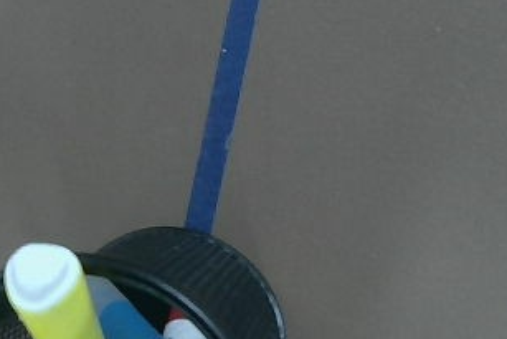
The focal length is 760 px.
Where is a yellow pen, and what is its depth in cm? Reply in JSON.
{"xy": [48, 295], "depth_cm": 15.6}
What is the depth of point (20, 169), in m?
0.28
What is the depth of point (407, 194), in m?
0.26
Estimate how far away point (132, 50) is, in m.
0.27
